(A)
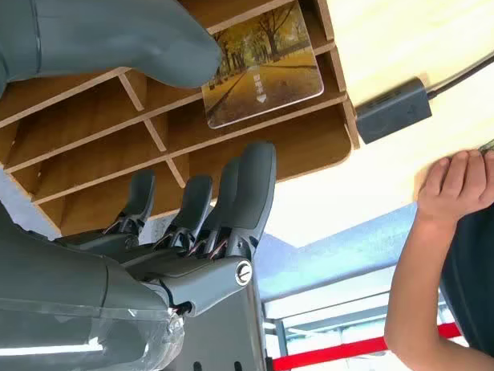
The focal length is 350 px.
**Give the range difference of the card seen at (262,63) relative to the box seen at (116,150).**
-4.4 cm.

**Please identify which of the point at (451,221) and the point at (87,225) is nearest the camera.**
The point at (87,225).

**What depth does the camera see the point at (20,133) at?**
19.0 cm.

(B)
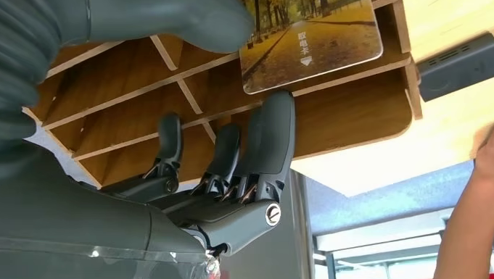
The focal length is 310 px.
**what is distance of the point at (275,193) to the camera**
12.6 cm.

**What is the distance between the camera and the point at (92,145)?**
17.6 cm.

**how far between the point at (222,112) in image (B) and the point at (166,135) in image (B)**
3.0 cm.

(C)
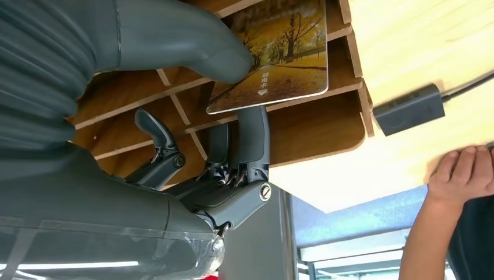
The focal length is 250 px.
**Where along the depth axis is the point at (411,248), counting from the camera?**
41.4 cm.

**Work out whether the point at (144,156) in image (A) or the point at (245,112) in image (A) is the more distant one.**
The point at (144,156) in image (A).

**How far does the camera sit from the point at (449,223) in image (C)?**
38.6 cm.

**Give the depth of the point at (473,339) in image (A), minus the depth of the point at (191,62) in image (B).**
35.9 cm.

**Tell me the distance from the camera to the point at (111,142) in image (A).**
19.2 cm.

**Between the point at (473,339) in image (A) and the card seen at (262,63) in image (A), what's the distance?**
52.6 cm.

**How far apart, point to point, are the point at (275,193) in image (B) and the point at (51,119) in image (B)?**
12.7 cm.

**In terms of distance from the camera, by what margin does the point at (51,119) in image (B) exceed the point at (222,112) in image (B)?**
2.3 cm.

